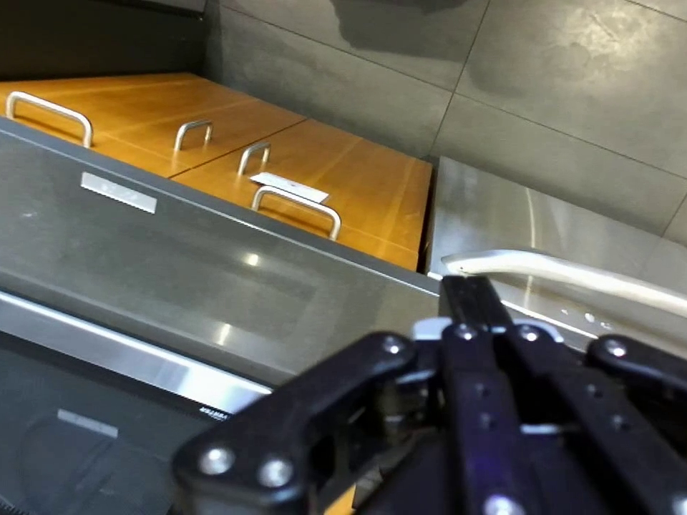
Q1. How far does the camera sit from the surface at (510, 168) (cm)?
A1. 126.7 cm.

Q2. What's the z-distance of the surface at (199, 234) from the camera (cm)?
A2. 51.8 cm.

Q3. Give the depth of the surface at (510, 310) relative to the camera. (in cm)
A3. 50.1 cm.

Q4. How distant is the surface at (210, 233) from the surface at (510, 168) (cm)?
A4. 94.6 cm.

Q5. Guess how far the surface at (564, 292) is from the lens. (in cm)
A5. 55.7 cm.

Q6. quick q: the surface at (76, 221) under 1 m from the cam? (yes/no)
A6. Yes.

